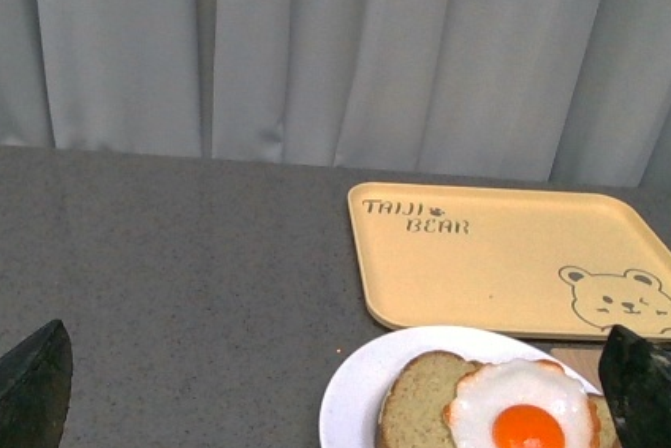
| the plate at [361, 447] left or right of hand | right |
| Tool tip up/down in camera frame to the plate at [361, 447] | down |
| depth at the plate at [361, 447] | 39.2 centimetres |
